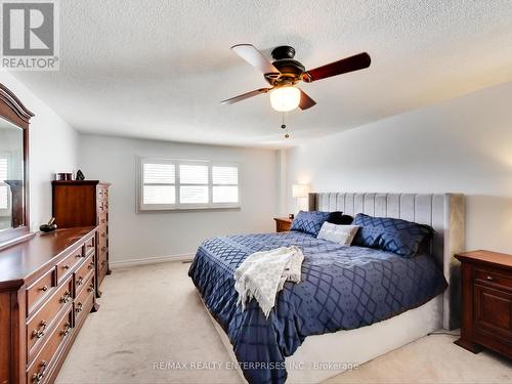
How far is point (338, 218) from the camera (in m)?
3.980
